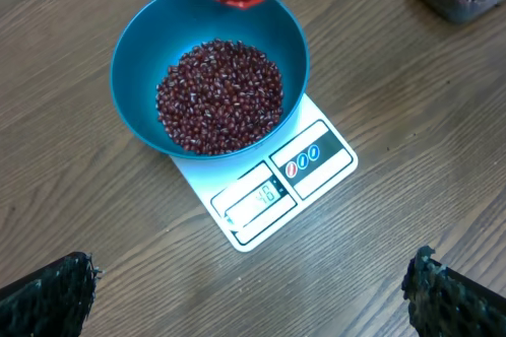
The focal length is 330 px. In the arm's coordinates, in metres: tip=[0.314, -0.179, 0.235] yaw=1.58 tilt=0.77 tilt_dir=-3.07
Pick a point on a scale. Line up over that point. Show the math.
Scale: at (278, 189)
Going straight down, the gripper lands at: (266, 264)
Error right in the picture ≈ 0.013 m
Error up in the picture ≈ 0.072 m
Picture right, in the arm's axes = (cos(yaw), sin(yaw)) = (cos(1.58), sin(1.58)) = (-0.009, 1.000)
Picture up, in the arm's axes = (-sin(yaw), cos(yaw)) = (-1.000, -0.009)
Move = error right × picture right + error up × picture up = 0.013 × (-0.009, 1.000) + 0.072 × (-1.000, -0.009) = (-0.072, 0.012) m
Goal = tip + move = (0.314, -0.179) + (-0.072, 0.012) = (0.242, -0.167) m
Length of the move = √((-0.072)² + 0.012²) = 0.073 m
Lined up before the move (within 0.02 m)? 0.073 ≥ 0.02, so no
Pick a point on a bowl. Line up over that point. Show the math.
Bowl: at (136, 53)
Going straight down, the gripper lands at: (266, 264)
Error right in the picture ≈ -0.118 m
Error up in the picture ≈ 0.186 m
Picture right, in the arm's axes = (cos(yaw), sin(yaw)) = (cos(1.58), sin(1.58)) = (-0.009, 1.000)
Picture up, in the arm's axes = (-sin(yaw), cos(yaw)) = (-1.000, -0.009)
Move = error right × picture right + error up × picture up = -0.118 × (-0.009, 1.000) + 0.186 × (-1.000, -0.009) = (-0.185, -0.120) m
Goal = tip + move = (0.314, -0.179) + (-0.185, -0.120) = (0.129, -0.299) m
Length of the move = √((-0.185)² + (-0.120)²) = 0.221 m
Lined up before the move (within 0.02 m)? 0.221 ≥ 0.02, so no
